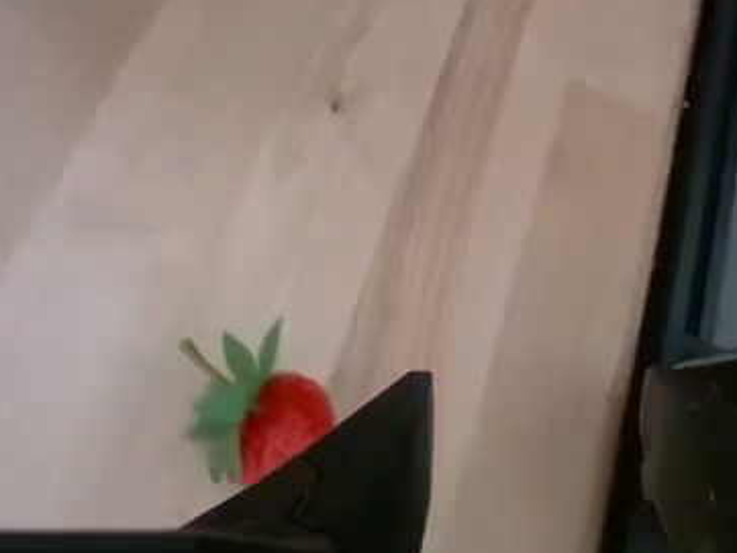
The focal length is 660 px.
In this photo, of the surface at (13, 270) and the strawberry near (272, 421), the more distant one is the surface at (13, 270).
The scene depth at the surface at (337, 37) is 23.0 cm.
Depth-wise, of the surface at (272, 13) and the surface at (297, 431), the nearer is the surface at (297, 431).
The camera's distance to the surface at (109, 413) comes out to 18.5 cm.
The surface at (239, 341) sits 19.5 cm from the camera.
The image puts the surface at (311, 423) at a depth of 16.2 cm.
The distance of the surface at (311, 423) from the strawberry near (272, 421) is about 0.9 cm.
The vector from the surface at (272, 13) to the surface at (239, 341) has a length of 11.3 cm.
